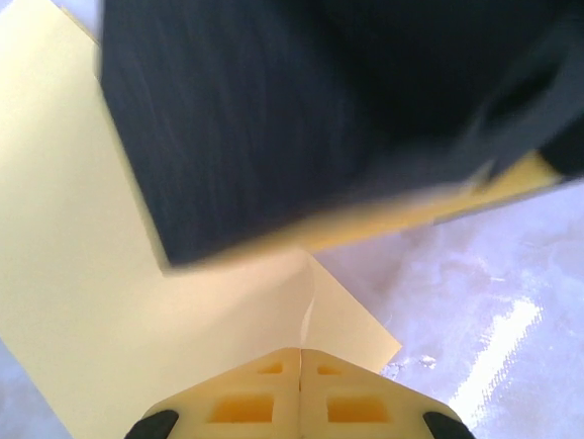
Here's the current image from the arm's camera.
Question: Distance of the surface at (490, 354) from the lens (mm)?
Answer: 133

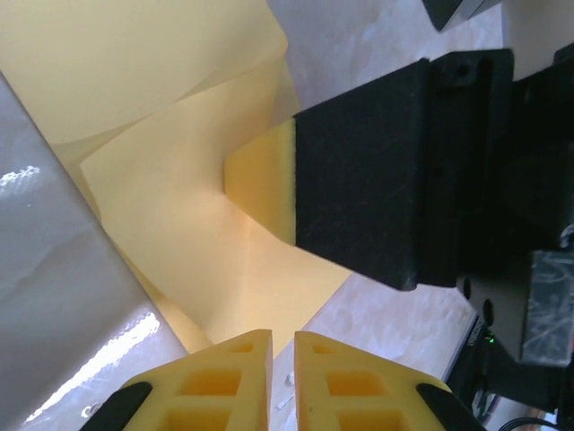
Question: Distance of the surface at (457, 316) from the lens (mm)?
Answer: 326

